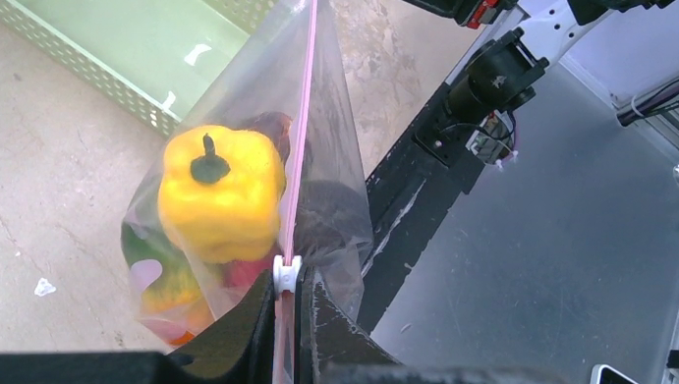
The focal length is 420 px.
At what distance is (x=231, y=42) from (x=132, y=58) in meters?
0.125

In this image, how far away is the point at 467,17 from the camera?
234 mm

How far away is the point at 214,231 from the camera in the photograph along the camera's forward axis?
212 mm

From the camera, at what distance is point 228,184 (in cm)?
20.8

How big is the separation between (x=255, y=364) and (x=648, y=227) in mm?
838

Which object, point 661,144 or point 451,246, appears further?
point 661,144

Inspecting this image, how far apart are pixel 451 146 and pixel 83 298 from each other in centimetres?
49.7

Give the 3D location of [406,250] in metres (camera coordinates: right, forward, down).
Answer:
(0.083, 0.534, 0.074)

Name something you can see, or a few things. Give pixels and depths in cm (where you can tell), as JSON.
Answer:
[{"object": "yellow pepper", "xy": [217, 190], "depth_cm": 20.8}, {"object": "zipper", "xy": [303, 110]}]

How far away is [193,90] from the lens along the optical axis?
1.662 ft

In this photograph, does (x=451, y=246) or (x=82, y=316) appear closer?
(x=82, y=316)

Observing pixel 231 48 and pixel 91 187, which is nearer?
pixel 91 187

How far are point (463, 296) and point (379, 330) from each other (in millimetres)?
129

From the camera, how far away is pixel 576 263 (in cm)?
63.4

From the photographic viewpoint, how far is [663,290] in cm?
68.2

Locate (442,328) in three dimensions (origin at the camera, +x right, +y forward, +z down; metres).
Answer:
(0.125, 0.517, 0.167)

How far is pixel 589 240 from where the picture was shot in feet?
2.163

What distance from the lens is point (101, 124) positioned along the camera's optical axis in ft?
1.494
